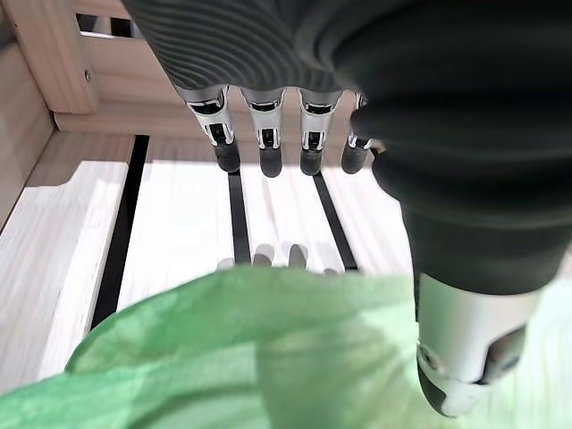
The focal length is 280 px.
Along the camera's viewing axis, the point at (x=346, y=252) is 21.8 cm out.
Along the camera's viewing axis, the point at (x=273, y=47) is 7.2 cm out.
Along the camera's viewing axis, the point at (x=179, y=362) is 15.3 cm out.
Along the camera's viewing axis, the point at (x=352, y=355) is 17.4 cm out.
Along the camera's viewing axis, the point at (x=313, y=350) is 17.3 cm out.
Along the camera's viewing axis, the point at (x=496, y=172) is 5.2 cm out.
